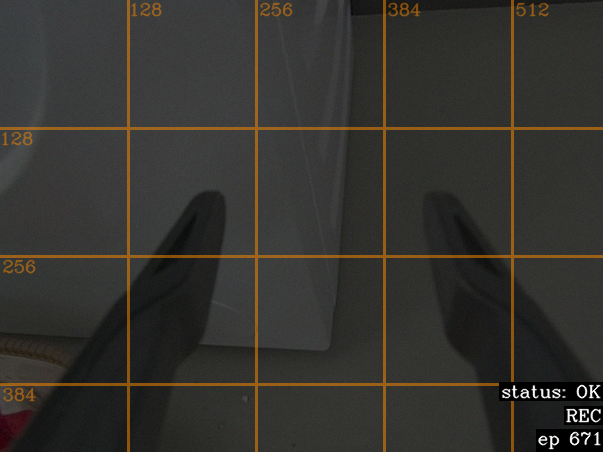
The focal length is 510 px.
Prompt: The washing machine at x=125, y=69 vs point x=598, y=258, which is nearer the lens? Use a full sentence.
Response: In this photo, of the washing machine at x=125, y=69 and point x=598, y=258, the one closer to the camera is the washing machine at x=125, y=69.

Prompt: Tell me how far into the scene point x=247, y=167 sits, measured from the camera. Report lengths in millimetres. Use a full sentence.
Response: The photo places point x=247, y=167 at a depth of 264 millimeters.

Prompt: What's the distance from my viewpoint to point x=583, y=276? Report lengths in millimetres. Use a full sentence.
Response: Relative to the camera, point x=583, y=276 sits at a depth of 504 millimeters.

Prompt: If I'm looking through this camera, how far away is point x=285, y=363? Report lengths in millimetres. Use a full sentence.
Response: Along the camera's viewing axis, point x=285, y=363 is 504 millimeters out.

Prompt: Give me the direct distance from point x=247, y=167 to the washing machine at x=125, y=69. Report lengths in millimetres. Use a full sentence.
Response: Measured point to point, point x=247, y=167 and the washing machine at x=125, y=69 are 78 millimeters apart.

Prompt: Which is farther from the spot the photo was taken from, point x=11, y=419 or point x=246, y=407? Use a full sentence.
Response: Of the pair point x=11, y=419 and point x=246, y=407, the one farther out is point x=246, y=407.

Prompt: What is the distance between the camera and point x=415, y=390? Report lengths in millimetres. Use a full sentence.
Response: In camera coordinates, point x=415, y=390 has a depth of 471 millimeters.

